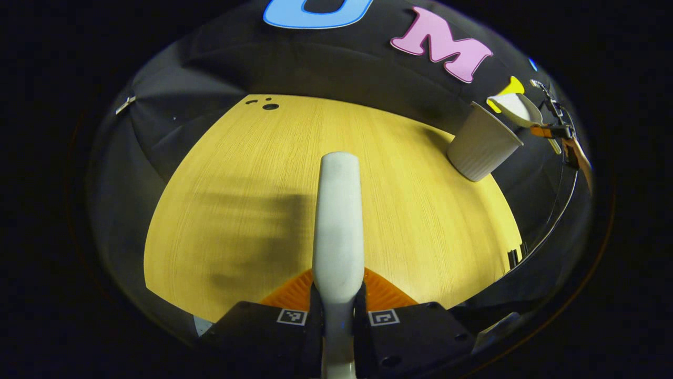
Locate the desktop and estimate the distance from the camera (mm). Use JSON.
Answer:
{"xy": [236, 185], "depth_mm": 282}

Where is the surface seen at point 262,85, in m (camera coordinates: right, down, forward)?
(-0.303, -0.504, 0.512)

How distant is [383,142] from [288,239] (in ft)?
1.35

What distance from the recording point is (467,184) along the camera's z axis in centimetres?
46.3

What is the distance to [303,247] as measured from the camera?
242 millimetres

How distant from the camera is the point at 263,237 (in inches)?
9.32

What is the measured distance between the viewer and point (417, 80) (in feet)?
1.49

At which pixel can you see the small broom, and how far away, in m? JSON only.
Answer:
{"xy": [337, 221], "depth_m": 0.120}

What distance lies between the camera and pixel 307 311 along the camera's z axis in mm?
68

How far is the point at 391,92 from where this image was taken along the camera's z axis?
544 mm

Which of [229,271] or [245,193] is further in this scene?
[245,193]

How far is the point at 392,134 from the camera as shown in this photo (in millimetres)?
527

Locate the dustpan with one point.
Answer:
[518, 108]

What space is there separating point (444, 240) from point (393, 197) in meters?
0.16

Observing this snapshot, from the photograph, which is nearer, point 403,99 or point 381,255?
point 381,255

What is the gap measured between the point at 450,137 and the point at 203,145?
1053 millimetres

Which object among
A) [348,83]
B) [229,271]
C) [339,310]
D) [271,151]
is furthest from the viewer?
[348,83]

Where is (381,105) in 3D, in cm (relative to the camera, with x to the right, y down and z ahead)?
(19.8, -42.9, 61.4)

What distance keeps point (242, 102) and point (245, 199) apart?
1.717ft

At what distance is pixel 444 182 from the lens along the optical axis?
42.8 cm
